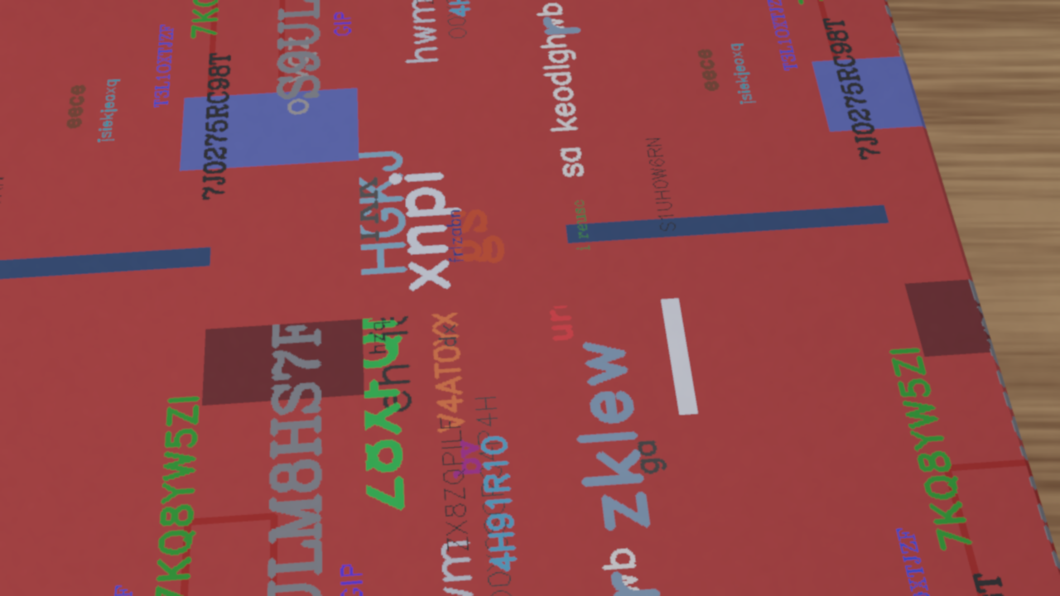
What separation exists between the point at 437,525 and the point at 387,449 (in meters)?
0.01

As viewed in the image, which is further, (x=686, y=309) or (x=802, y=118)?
(x=802, y=118)

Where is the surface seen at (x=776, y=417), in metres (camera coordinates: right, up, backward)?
(0.034, -0.016, -0.214)

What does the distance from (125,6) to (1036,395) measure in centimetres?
17.4

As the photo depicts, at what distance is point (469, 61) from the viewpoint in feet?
0.83

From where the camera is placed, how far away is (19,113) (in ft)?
0.81

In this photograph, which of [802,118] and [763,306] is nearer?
[763,306]

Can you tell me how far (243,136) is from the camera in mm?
243

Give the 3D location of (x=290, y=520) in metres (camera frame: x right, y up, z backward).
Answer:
(-0.031, -0.029, -0.204)

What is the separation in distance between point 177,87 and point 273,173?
0.03 m

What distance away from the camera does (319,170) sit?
0.24 metres

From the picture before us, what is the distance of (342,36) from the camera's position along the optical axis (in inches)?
10.08

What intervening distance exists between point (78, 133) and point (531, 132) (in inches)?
2.79

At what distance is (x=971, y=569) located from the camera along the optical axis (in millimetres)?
200

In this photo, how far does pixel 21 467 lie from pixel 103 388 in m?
0.01

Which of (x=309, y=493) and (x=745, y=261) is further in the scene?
(x=745, y=261)

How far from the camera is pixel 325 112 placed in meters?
0.25

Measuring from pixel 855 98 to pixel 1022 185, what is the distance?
0.259 ft

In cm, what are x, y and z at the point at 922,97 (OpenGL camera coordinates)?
(8.2, 4.2, -32.5)

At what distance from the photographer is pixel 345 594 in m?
0.20

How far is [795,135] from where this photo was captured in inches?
9.60
